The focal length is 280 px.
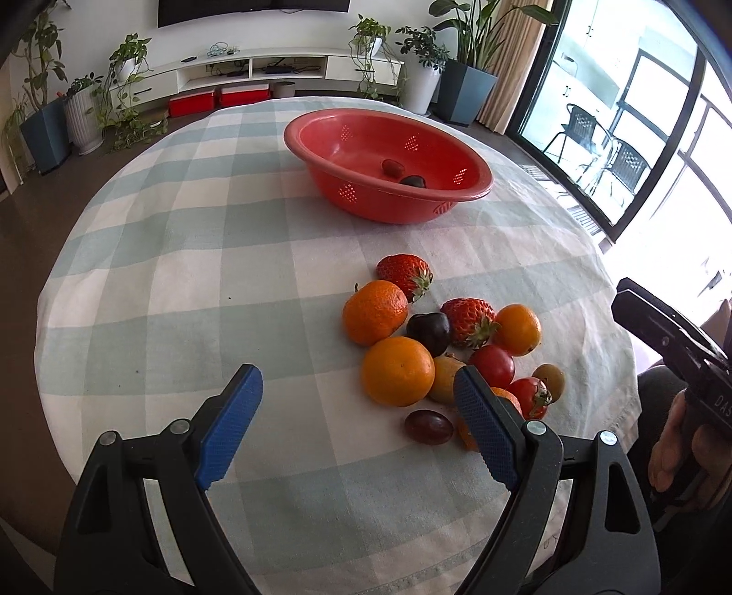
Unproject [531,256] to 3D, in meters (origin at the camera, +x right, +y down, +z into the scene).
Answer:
(0.186, -0.038, 0.258)

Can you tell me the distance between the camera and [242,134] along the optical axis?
1.042 feet

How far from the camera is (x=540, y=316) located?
211 millimetres

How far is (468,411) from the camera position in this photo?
9.4 centimetres

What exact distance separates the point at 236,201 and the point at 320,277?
0.116 m

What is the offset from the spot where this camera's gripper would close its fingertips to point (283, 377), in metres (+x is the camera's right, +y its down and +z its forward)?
(-0.041, 0.013, 0.019)

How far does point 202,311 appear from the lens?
16.3 centimetres

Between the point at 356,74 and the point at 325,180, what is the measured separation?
6.109 ft

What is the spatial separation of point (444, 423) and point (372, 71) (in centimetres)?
203.5

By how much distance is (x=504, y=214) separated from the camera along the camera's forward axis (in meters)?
0.296

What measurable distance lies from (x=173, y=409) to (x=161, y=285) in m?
0.091

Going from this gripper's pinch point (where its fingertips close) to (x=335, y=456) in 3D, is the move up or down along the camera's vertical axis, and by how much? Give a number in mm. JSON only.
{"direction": "down", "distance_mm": 50}

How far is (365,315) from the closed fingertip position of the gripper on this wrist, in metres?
0.029

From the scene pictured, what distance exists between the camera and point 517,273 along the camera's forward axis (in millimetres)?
238

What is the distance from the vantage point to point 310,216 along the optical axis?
0.766 ft

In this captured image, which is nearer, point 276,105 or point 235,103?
point 276,105

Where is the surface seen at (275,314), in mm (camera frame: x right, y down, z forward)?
(-52, 13, 173)

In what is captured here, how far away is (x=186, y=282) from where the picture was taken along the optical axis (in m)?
0.172

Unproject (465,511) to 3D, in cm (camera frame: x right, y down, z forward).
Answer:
(6.0, 12.0, 11.2)

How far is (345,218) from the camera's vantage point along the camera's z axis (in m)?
0.239

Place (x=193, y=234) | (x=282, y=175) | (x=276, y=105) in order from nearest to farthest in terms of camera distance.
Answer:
1. (x=193, y=234)
2. (x=282, y=175)
3. (x=276, y=105)

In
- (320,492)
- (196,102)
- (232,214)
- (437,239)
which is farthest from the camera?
(196,102)

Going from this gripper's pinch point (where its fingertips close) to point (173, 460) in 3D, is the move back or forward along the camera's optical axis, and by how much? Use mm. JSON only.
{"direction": "back", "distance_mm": 78}

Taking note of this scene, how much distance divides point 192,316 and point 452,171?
281 mm

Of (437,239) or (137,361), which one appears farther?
(437,239)

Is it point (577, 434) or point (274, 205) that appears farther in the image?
point (274, 205)

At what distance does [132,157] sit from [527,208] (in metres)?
1.812
